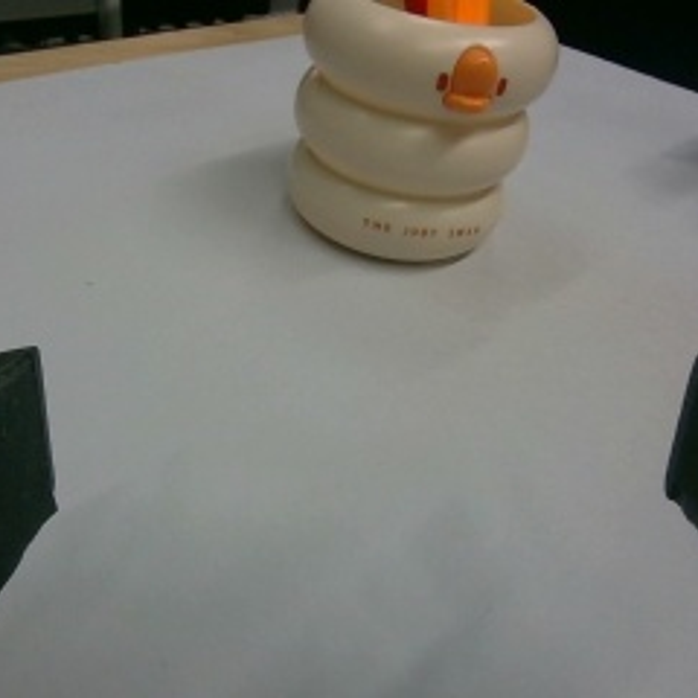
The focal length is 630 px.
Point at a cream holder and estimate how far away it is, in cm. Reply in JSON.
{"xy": [420, 85], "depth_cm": 22.5}
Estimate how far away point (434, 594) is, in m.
0.169
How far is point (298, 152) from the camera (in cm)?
28.4
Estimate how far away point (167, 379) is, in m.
0.215
